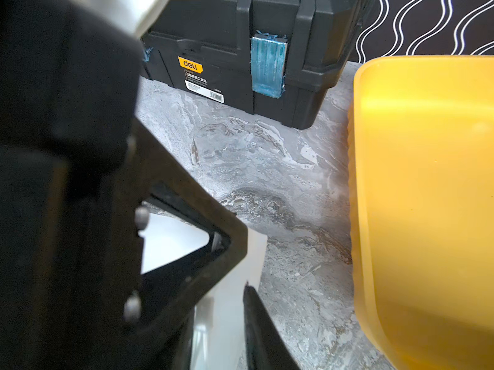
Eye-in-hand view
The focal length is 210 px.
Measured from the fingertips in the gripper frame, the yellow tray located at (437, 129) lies 32.6 centimetres right, 1.3 centimetres up and 25.5 centimetres forward.
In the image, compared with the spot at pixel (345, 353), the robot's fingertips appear higher.
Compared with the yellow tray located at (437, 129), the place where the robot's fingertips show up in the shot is lower.
